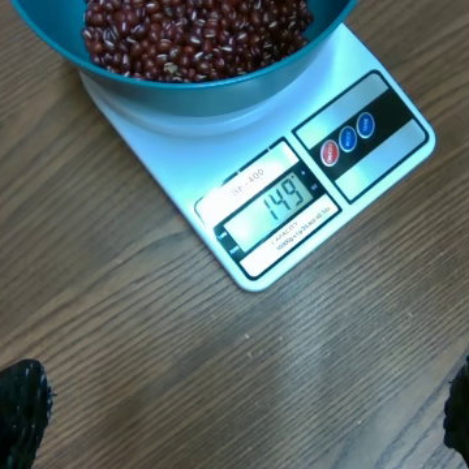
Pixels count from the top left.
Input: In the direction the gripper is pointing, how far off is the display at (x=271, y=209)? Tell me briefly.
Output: 15.5 centimeters in the pointing direction.
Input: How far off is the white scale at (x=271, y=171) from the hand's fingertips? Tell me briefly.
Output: Estimated at 16.8 centimeters.
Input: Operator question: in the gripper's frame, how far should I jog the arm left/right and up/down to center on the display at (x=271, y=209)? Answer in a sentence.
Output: Move the gripper 0.8 centimeters right and 2.1 centimeters down.
